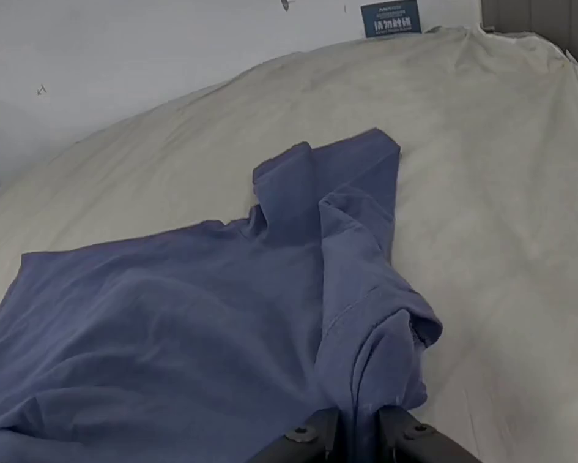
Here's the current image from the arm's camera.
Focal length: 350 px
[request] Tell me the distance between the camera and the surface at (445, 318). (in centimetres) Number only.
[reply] 21.2
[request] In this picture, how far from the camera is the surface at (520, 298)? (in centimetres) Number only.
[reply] 19.9
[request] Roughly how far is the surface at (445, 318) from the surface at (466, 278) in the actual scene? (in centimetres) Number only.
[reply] 3.7
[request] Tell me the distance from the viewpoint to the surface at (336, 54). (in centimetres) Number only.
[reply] 83.5
